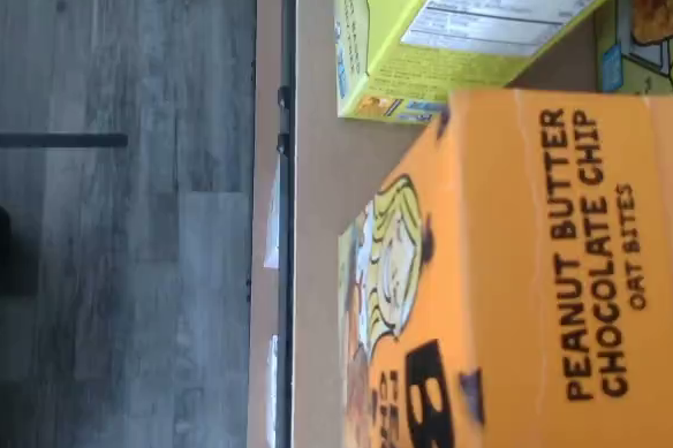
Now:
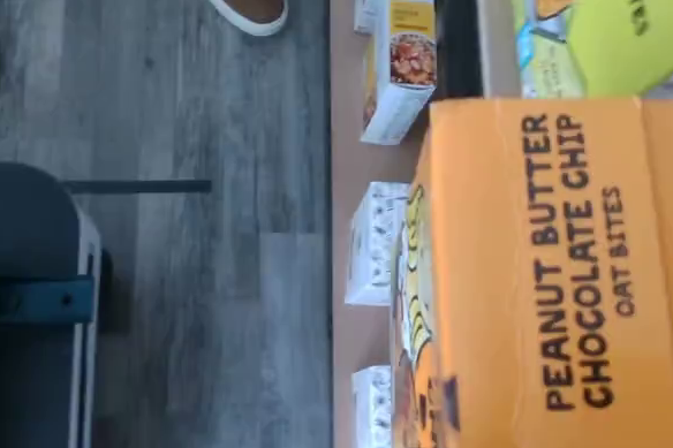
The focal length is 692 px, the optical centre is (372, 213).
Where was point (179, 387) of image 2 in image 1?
[87, 353]
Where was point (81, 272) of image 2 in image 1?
out of view
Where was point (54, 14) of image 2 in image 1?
out of view
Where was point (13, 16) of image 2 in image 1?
out of view
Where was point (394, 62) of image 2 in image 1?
hidden
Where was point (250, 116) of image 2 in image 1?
[171, 66]
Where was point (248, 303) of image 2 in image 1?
[164, 265]
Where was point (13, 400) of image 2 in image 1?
out of view
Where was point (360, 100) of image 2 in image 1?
hidden
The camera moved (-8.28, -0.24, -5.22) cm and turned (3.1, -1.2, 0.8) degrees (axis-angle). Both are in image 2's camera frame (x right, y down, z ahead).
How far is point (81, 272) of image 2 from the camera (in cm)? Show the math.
Match in image 1: out of view, so can't triangulate
Depth: about 64.2 cm
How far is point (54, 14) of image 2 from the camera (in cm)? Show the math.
Match in image 1: out of view, so can't triangulate
Depth: about 107.8 cm
